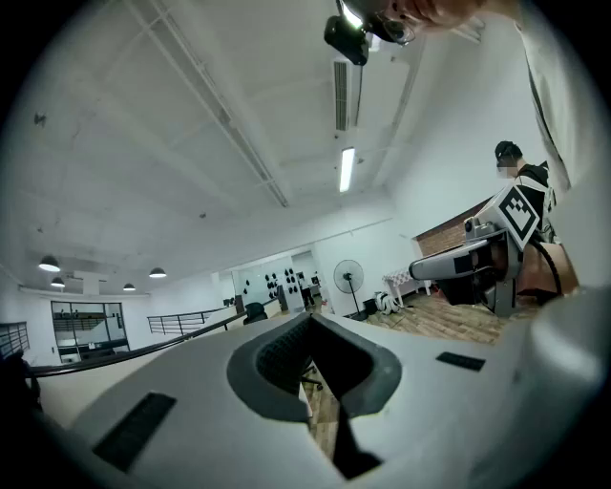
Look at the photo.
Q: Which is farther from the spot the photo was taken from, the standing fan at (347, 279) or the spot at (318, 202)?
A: the spot at (318, 202)
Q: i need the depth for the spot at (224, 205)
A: 3.48 meters
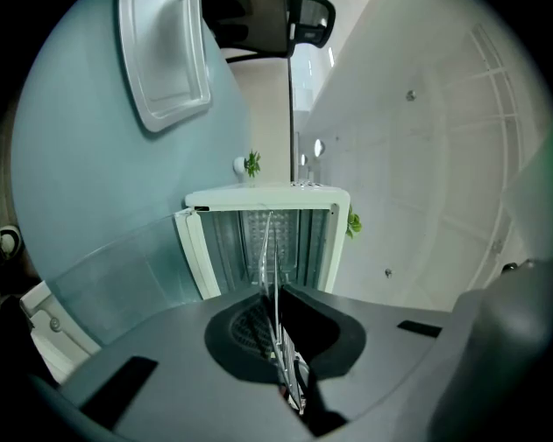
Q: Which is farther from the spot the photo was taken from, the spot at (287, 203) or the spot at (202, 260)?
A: the spot at (202, 260)
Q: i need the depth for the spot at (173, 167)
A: 0.17 meters
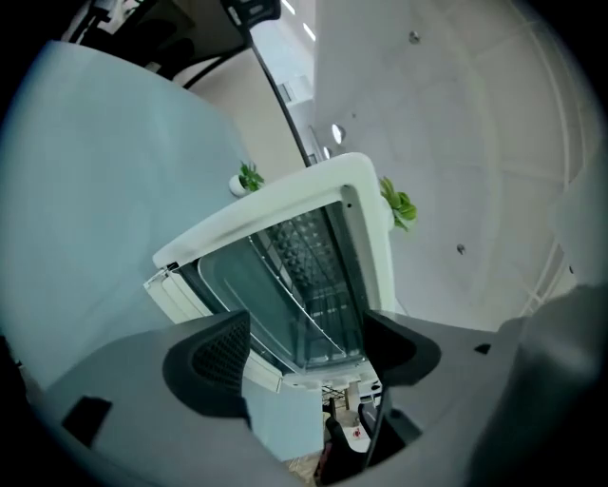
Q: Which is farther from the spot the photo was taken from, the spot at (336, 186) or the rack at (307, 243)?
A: the rack at (307, 243)
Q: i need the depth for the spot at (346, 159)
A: 0.08 meters
